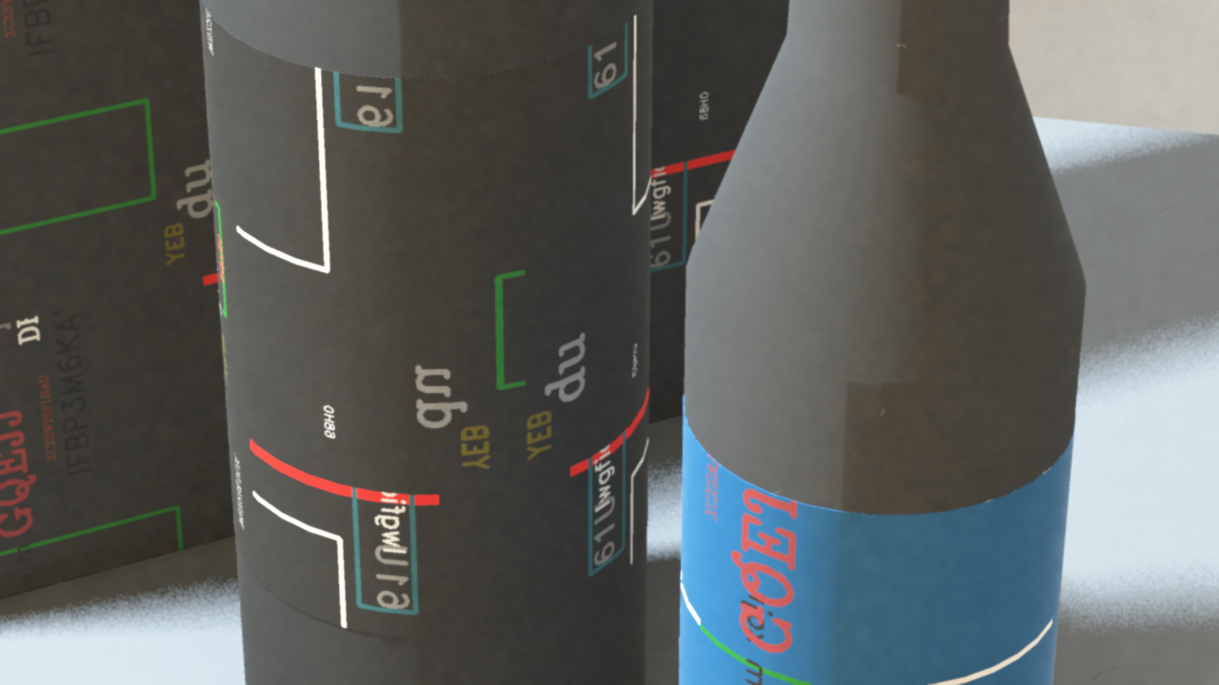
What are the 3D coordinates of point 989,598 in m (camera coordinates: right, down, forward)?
(0.057, 0.039, 0.519)

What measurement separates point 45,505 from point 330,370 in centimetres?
11.9

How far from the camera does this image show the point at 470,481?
1.935 feet

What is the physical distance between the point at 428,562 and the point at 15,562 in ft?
0.392

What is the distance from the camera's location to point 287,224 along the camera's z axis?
0.571 metres

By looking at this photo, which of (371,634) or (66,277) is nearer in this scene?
(371,634)

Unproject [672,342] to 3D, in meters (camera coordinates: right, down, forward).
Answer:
(0.013, 0.000, 0.731)

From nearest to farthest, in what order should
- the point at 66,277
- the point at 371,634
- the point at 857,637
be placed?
the point at 857,637
the point at 371,634
the point at 66,277

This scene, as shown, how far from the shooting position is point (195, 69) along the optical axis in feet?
2.120

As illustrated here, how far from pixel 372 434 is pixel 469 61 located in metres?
0.073

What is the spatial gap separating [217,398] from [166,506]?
1.00 inches

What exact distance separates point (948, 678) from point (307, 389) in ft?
0.418

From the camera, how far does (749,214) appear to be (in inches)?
19.74

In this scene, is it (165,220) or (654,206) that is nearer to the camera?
(165,220)

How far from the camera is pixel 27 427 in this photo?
2.188 ft

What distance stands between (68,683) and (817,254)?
22.8 centimetres

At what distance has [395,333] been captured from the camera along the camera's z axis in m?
0.574

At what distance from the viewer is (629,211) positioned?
586mm

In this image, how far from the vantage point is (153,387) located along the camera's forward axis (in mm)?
676

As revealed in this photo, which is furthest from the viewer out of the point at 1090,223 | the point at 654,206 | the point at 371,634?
the point at 1090,223

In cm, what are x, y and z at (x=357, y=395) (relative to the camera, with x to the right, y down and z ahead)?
(-4.2, 0.9, 58.2)

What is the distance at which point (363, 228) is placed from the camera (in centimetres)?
56.4
